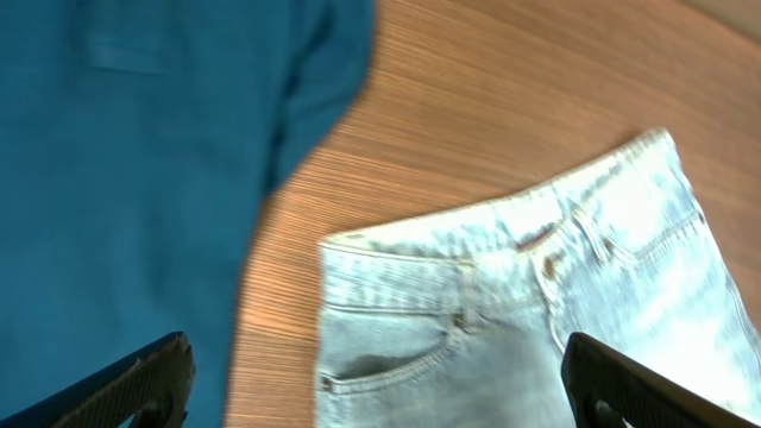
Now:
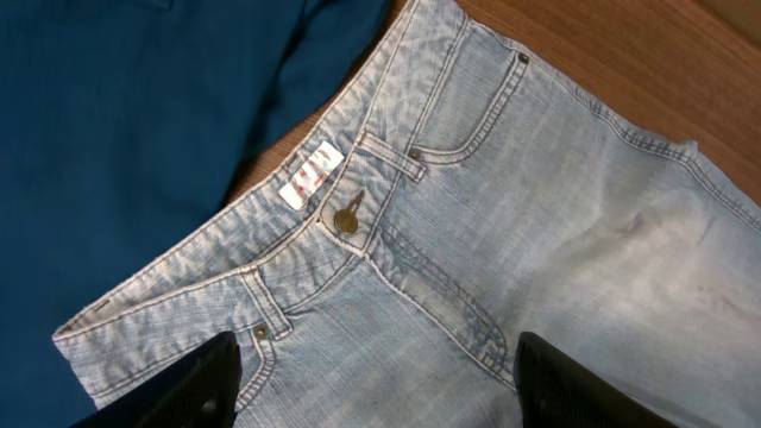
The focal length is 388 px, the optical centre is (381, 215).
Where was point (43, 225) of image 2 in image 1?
[82, 309]
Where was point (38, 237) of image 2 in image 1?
[79, 321]
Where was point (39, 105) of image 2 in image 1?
[61, 194]
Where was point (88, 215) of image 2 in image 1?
[125, 291]
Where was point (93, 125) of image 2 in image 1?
[116, 203]
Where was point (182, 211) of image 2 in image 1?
[213, 267]
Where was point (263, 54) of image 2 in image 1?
[265, 101]
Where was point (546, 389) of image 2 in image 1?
on the gripper
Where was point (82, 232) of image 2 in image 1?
[121, 308]
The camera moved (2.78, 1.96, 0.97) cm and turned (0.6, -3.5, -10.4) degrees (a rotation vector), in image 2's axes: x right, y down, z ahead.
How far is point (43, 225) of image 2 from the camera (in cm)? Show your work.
Match in image 1: (82, 309)
Lens distortion: small
Corrected for the turn = (82, 309) rotated by (-0.6, 3.5, 10.4) degrees = (106, 258)
Disparity in x = 106 - 43 = 63 px
Pixels from centre = 106 - 381 = -275 px
Depth = (focal length · move right - pixels from centre · move ahead) / disparity = (388 · 2.78 - (-275) · 0.97) / 63 = (1078.64 - (-266.75)) / 63 = 1345.39 / 63 = 21.4 cm
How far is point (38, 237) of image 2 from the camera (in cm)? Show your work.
Match in image 1: (79, 321)
Lens distortion: small
Corrected for the turn = (79, 321) rotated by (-0.6, 3.5, 10.4) degrees = (101, 269)
Disparity in x = 101 - 38 = 63 px
Pixels from centre = 101 - 381 = -280 px
Depth = (focal length · move right - pixels from centre · move ahead) / disparity = (388 · 2.78 - (-280) · 0.97) / 63 = (1078.64 - (-271.6)) / 63 = 1350.24 / 63 = 21.4 cm
